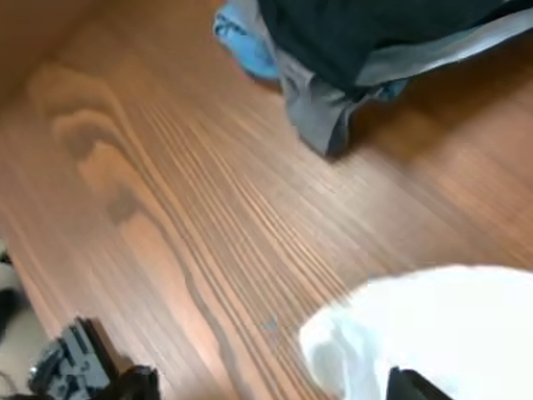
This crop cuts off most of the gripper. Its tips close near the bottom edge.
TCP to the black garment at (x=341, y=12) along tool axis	13 in
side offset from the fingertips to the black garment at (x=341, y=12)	right 2 in
